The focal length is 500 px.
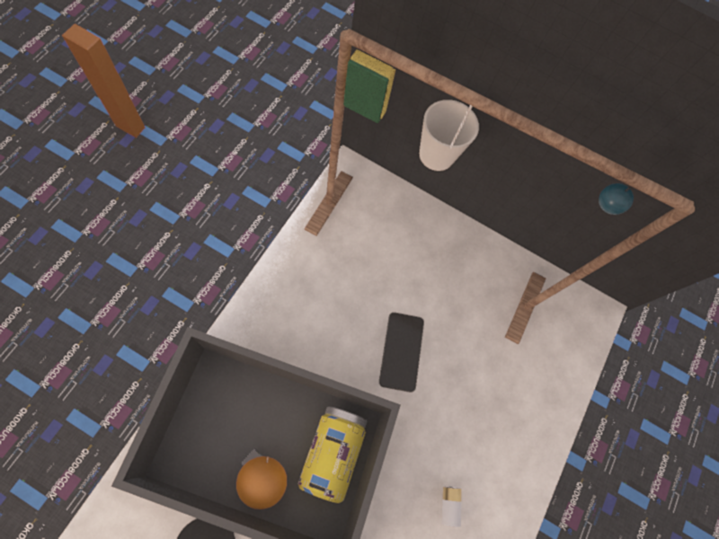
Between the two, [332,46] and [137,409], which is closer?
[137,409]

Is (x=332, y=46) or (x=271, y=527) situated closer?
(x=271, y=527)

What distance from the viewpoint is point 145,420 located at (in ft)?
2.566

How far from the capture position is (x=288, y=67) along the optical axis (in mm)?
2139

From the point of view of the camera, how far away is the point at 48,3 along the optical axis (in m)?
2.120

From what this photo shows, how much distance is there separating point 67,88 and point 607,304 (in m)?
2.091

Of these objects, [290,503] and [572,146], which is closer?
[572,146]

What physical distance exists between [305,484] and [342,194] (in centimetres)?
58.0

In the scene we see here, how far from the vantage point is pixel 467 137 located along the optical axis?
0.759 meters

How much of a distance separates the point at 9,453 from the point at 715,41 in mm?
1968

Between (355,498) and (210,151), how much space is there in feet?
4.961

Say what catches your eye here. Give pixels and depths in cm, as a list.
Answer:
- sponge (368, 85): 65.4 cm
- battery (451, 507): 86.9 cm
- ball (616, 198): 62.4 cm
- cup (445, 130): 79.4 cm

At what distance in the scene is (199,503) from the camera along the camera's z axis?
31.23 inches

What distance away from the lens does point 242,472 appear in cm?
81.4

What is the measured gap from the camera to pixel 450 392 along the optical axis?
38.06 inches

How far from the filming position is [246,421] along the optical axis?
907 mm

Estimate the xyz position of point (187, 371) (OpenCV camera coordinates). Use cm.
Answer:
(-30.5, 18.1, 88.4)

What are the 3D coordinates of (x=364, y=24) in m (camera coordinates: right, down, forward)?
(0.008, -0.390, 0.794)
